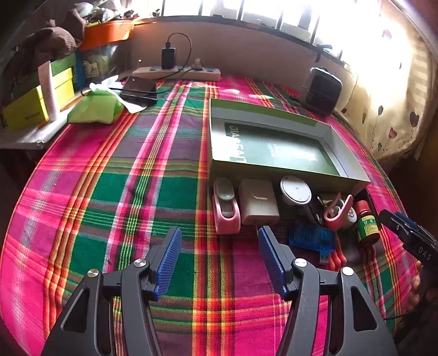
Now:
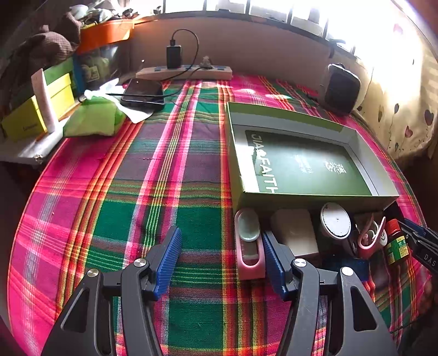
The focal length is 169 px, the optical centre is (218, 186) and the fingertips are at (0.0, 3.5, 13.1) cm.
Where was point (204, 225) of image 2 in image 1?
[182, 190]
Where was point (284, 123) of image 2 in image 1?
[261, 118]
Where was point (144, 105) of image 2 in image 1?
[139, 99]
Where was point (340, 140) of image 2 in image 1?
[314, 135]
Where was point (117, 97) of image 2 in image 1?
[116, 91]
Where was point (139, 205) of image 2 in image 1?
[131, 175]
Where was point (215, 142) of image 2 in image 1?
[197, 131]
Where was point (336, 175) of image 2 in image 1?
[305, 160]
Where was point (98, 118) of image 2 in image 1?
[100, 108]
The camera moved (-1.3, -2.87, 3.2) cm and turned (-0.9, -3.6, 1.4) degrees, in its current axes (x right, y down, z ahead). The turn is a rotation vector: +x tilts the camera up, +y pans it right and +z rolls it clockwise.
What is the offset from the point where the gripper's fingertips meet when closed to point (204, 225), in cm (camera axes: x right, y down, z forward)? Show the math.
Same point in image 1: (182, 190)
Lens distortion: small
Corrected for the turn = (182, 190) rotated by (0.9, 3.6, -1.4) degrees = (193, 188)
Shift in y = 188 - 225 = -37 px
Pixels from centre = 188 - 186 = 2 px
Depth = (focal length * move down - pixels from centre * move ahead) / shift = (169 * (-2.87) - 2 * 3.2) / (-37) = (-485.03 - 6.4) / (-37) = -491.43 / (-37) = 13.3 cm
Right of the camera = (x - centre x) * depth / focal length = (204 - 218) * 13.3 / 169 = -1.1 cm
Down from the camera = (y - centre y) * depth / focal length = (225 - 186) * 13.3 / 169 = 3.1 cm
From the fingertips = (right, down, depth) - fingertips = (-1.1, 3.1, 13.3) - (0.0, 3.5, 13.1) = (-1.1, -0.4, 0.2) cm
Would the fingertips close on that exact spot? yes
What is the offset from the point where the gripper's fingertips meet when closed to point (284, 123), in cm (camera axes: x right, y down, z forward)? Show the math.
Same point in image 1: (261, 118)
Lens distortion: too large to triangulate
Depth by eye ≈ 22.0 cm
Right of the camera ≈ 9.5 cm
Down from the camera ≈ -9.0 cm
From the fingertips = (right, down, depth) - fingertips = (9.5, -9.0, 22.0) - (0.0, 3.5, 13.1) = (9.5, -12.5, 8.9) cm
Would the fingertips close on that exact spot? no
